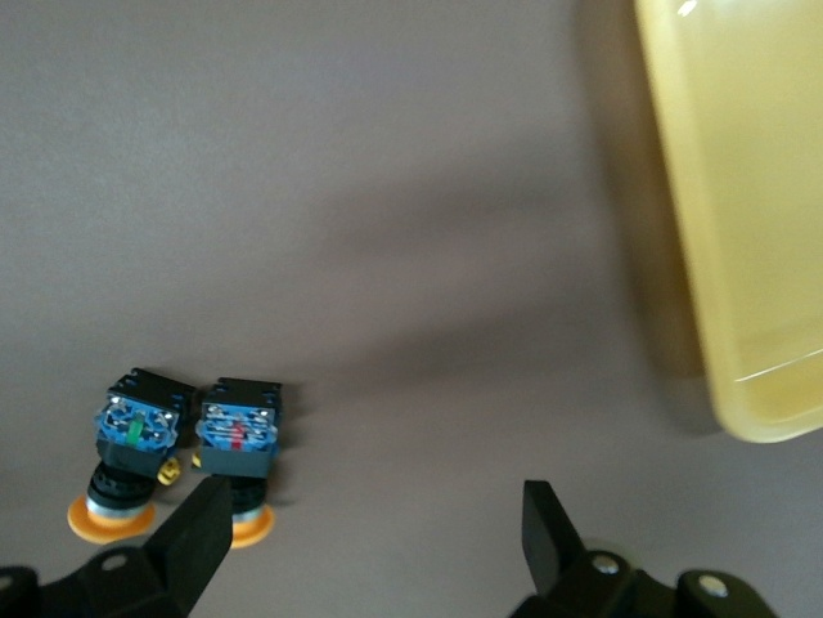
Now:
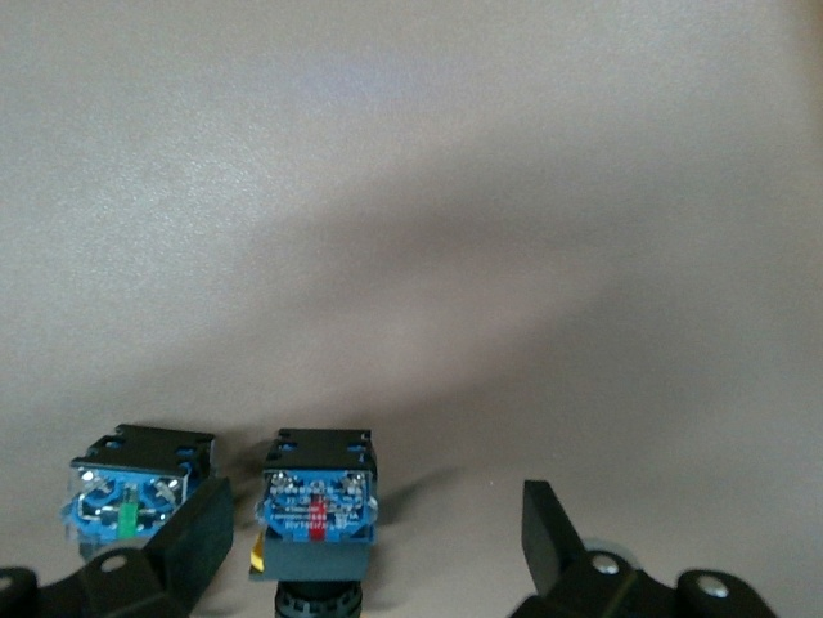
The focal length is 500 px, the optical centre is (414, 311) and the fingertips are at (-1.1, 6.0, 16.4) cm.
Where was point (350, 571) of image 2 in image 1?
[256, 471]
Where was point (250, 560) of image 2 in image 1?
[192, 460]
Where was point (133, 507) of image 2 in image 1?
[139, 425]
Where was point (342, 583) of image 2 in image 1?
[251, 479]
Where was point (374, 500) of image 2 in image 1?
[275, 427]
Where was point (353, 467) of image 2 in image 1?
[263, 405]
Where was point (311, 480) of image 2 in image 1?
[234, 412]
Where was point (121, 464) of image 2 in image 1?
[137, 396]
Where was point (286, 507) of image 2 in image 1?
[216, 427]
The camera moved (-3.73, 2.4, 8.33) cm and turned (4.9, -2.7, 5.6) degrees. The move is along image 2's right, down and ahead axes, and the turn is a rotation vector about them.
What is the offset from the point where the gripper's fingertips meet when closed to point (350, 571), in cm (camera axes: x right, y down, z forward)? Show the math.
In image 1: (256, 471)
Lens distortion: small
With the camera's turn undone = (256, 471) rotated by (-4.9, 2.7, -5.6) degrees = (295, 531)
Parallax in x = 295 − 350 = -55 px
Pixels from centre = 295 − 414 = -119 px
Depth = (focal length × move right − pixels from centre × move ahead) / parallax = (500 × (-3.73) − (-119) × 8.33) / (-55) = (-1865 − (-991.27)) / (-55) = -873.73 / (-55) = 15.9 cm
Right of the camera = (x − centre x) × depth / focal length = (350 − 414) × 15.9 / 500 = -2.0 cm
Down from the camera = (y − centre y) × depth / focal length = (571 − 311) × 15.9 / 500 = 8.3 cm
Offset = (right, down, depth) − fingertips = (-2.0, 8.3, 15.9) − (-1.1, 6.0, 16.4) = (-0.9, 2.3, -0.5) cm
Would the fingertips close on that exact spot? no
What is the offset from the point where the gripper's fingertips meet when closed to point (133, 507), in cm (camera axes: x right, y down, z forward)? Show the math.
In image 1: (139, 425)
Lens distortion: too large to triangulate
Estimated depth ≈ 14.9 cm
Right of the camera = (x − centre x) × depth / focal length = (133 − 414) × 14.9 / 500 = -8.4 cm
Down from the camera = (y − centre y) × depth / focal length = (507 − 311) × 14.9 / 500 = 5.8 cm
Offset = (right, down, depth) − fingertips = (-8.4, 5.8, 14.9) − (-1.1, 6.0, 16.4) = (-7.3, -0.2, -1.5) cm
Would the fingertips close on that exact spot? no
